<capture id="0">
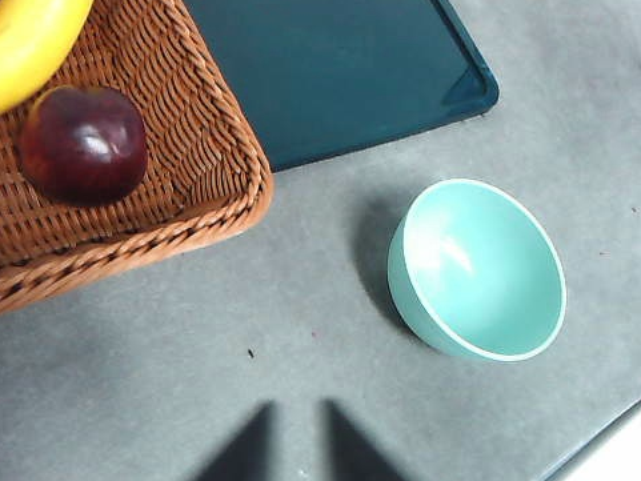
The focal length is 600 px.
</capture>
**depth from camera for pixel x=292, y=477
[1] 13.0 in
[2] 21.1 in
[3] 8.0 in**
1

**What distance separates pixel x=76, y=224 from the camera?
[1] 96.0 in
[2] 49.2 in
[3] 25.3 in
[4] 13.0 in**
4

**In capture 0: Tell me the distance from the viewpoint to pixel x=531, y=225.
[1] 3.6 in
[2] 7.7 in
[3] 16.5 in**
3

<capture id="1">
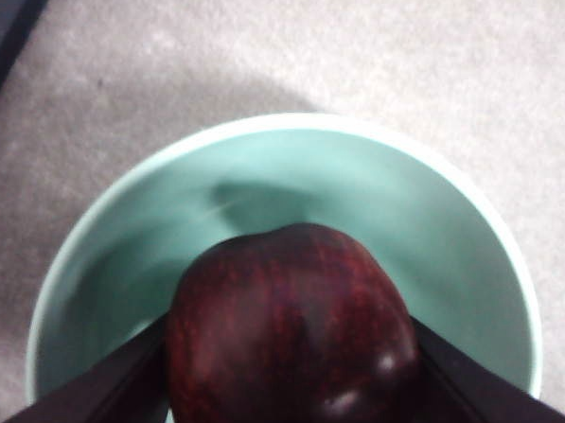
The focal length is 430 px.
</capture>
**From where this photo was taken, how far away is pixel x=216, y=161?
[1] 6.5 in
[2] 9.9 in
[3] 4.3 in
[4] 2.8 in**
3

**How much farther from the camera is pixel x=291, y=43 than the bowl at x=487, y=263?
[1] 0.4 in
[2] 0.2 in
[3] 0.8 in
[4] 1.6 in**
4

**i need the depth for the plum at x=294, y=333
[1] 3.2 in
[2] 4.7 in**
1

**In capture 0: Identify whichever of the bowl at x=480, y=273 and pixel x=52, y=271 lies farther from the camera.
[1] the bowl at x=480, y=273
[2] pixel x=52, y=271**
1

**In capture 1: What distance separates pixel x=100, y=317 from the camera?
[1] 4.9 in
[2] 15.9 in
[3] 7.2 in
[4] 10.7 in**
1

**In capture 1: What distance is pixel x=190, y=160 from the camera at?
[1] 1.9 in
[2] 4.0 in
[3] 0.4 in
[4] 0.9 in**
2

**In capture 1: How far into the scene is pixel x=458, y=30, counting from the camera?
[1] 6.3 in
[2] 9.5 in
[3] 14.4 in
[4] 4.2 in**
1

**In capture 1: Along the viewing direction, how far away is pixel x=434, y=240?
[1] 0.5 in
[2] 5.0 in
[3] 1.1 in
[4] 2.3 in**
2

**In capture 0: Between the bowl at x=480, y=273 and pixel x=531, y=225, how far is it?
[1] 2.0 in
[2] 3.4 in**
1

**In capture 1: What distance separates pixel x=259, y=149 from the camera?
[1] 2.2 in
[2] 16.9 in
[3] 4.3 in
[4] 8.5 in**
3

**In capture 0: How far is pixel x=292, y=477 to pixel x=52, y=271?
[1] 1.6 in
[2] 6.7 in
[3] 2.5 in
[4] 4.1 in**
2

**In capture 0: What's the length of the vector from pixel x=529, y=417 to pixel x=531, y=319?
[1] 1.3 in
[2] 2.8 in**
2

